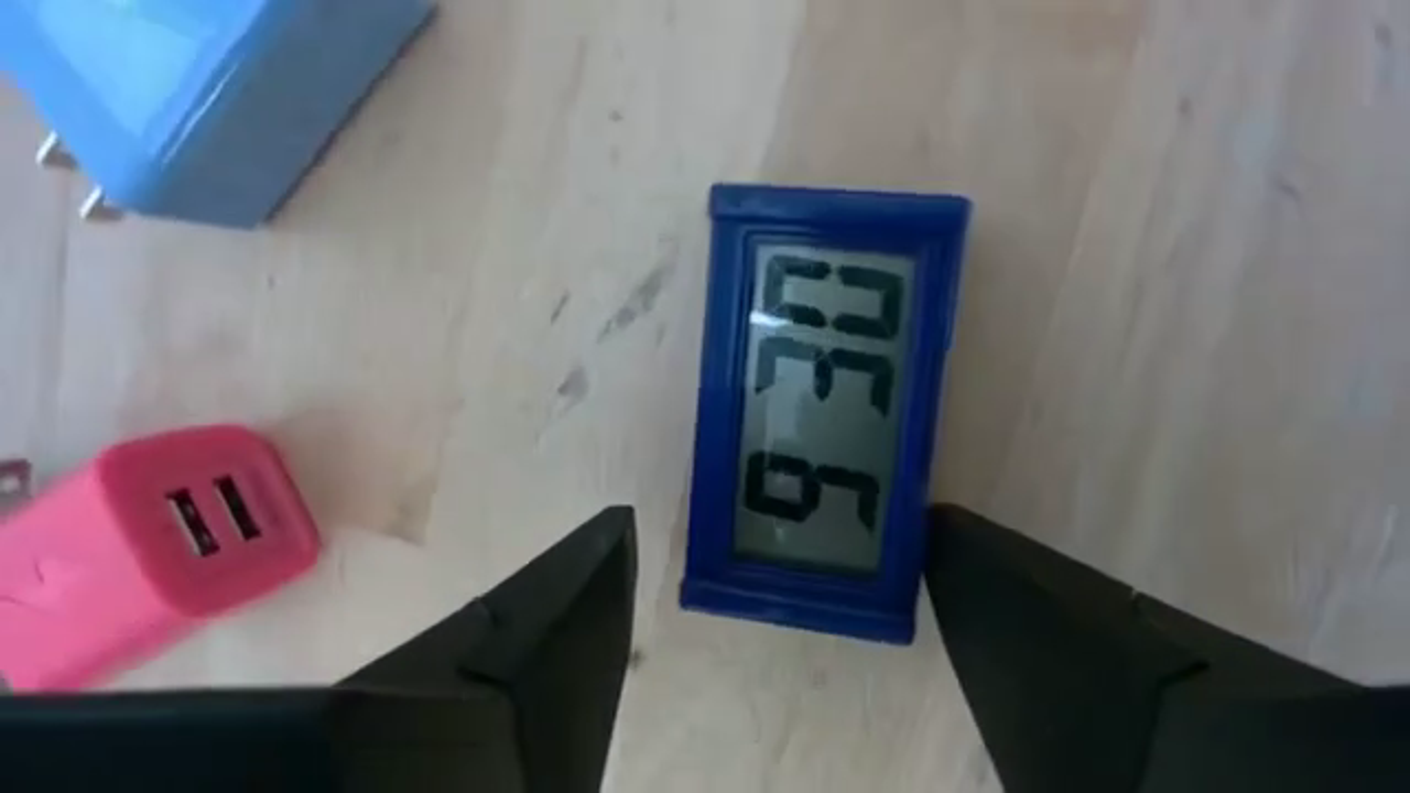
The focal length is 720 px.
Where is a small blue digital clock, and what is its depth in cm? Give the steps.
Position in the image: (827, 408)
Opposite edges: (784, 625), (841, 190)
Size in pixels = sqrt((841 - 784)**2 + (625 - 190)**2) = 439 px
Real size ~ 5.9 cm
Distance = focal length * real size / size in pixels = 720 * 5.9 / 439 = 9.7 cm
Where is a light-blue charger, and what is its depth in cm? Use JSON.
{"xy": [221, 89], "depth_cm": 10.8}
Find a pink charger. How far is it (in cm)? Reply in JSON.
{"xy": [153, 584], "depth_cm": 10.9}
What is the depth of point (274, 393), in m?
0.140
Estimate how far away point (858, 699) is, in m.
0.120
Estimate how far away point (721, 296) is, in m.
0.097
